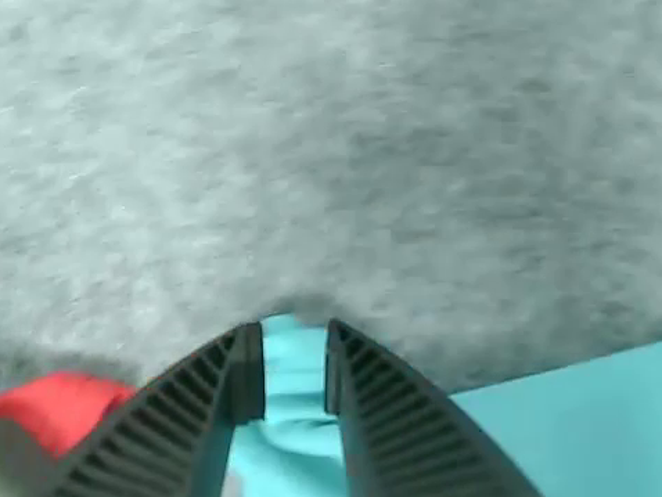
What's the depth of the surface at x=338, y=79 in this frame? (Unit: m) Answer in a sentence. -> The camera sees the surface at x=338, y=79 at a depth of 0.183 m.
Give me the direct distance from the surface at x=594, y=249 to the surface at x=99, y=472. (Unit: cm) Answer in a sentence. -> The surface at x=594, y=249 and the surface at x=99, y=472 sit about 14.6 cm from each other.
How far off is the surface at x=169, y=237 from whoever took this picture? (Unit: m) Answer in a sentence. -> The distance between the lens and the surface at x=169, y=237 is 0.187 m.
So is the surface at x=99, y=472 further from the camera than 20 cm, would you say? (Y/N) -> N
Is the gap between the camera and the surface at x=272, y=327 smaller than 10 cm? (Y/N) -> N
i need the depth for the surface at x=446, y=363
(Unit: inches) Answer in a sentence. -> The surface at x=446, y=363 sits 7.2 in from the camera.
